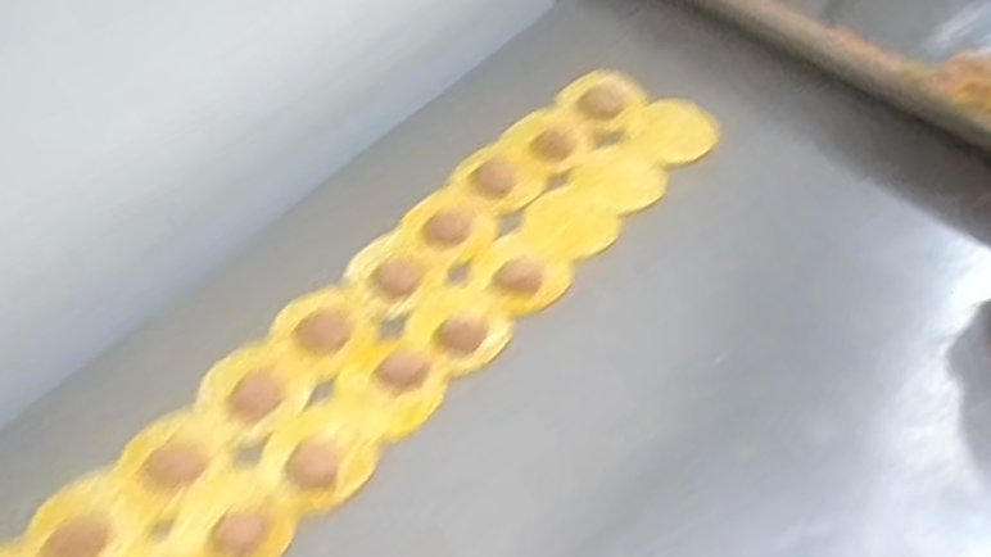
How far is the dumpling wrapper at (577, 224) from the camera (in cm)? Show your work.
Opposite edges: (529, 205), (605, 249)
True size ~ 7.5 cm
Size in the image = sqrt((605 - 529)**2 + (249 - 205)**2) = 88 px
Focal length ~ 870 px
Depth = focal length * true size / size in the image = 870 * 7.5 / 88 = 74.1 cm
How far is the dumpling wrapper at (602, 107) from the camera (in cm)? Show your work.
Opposite edges: (571, 83), (623, 130)
True size ~ 6.8 cm
Size in the image = sqrt((623 - 571)**2 + (130 - 83)**2) = 70 px
Depth = focal length * true size / size in the image = 870 * 6.8 / 70 = 84.5 cm
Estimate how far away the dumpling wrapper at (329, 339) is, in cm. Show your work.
Opposite edges: (292, 356), (358, 298)
True size ~ 7.0 cm
Size in the image = sqrt((358 - 292)**2 + (356 - 298)**2) = 88 px
Depth = focal length * true size / size in the image = 870 * 7.0 / 88 = 69.2 cm
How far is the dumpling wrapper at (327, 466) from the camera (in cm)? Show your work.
Opposite edges: (284, 493), (368, 416)
True size ~ 8.3 cm
Size in the image = sqrt((368 - 284)**2 + (493 - 416)**2) = 114 px
Depth = focal length * true size / size in the image = 870 * 8.3 / 114 = 63.3 cm
